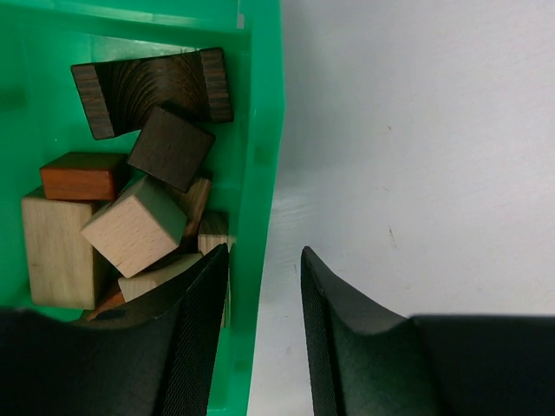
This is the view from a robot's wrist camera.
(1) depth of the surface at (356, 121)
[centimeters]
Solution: 18.0 centimeters
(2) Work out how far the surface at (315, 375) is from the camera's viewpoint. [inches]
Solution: 3.5 inches
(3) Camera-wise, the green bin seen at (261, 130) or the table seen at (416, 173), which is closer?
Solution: The green bin
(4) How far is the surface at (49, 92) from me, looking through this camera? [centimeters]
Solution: 15.6 centimeters
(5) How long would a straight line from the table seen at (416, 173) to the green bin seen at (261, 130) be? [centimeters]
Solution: 13.0 centimeters
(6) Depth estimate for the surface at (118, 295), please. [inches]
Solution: 6.7 inches
